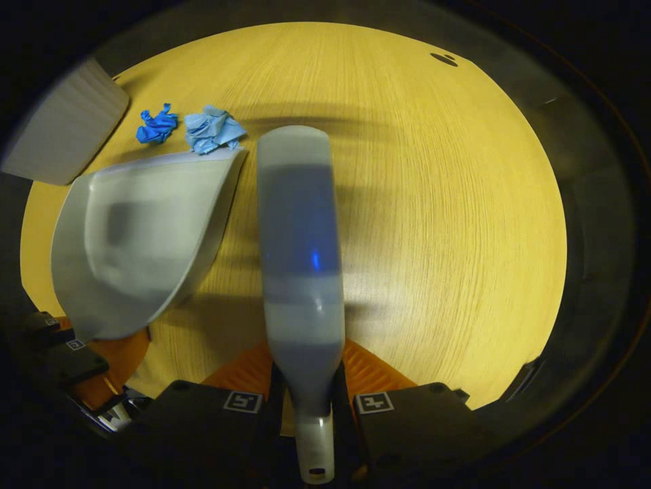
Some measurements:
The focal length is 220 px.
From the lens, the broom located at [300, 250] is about 8.3 cm away.
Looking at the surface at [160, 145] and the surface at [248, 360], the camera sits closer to the surface at [248, 360].
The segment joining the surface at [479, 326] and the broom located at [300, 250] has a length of 18.9 cm.
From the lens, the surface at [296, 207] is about 8.3 cm away.
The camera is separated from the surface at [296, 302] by 8.3 cm.
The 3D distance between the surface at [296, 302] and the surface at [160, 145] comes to 21.2 cm.
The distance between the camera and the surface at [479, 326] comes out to 15.3 cm.
